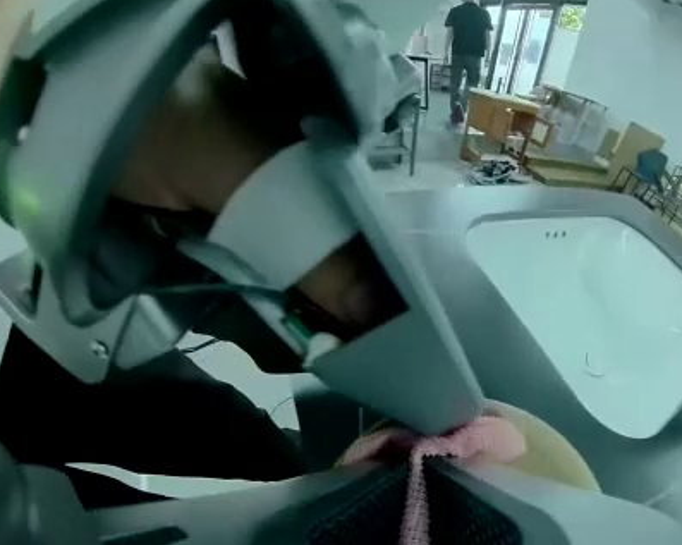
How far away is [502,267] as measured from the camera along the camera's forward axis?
317 millimetres

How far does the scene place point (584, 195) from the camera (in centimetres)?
37.0

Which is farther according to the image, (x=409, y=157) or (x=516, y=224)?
(x=409, y=157)

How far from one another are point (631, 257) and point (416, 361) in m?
0.533

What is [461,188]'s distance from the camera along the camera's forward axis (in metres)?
0.359

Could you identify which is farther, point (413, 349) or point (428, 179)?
point (428, 179)

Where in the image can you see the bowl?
(566, 456)

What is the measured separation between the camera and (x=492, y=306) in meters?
0.184

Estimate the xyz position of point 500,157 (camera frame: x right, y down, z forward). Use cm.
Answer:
(143.1, -117.7, 211.8)

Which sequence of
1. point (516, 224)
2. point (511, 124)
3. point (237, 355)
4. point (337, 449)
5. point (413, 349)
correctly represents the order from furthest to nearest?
point (511, 124), point (237, 355), point (516, 224), point (337, 449), point (413, 349)

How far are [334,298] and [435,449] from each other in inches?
2.56

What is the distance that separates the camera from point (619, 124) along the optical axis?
198.1cm

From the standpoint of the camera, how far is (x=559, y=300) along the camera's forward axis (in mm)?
330

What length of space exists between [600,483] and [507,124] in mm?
2612

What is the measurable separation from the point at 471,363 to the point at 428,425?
3.30 inches

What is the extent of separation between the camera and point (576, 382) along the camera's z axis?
23.9 centimetres

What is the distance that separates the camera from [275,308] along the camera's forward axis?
7.0 cm

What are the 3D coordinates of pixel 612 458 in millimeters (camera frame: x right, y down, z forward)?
(165, 113, 75)
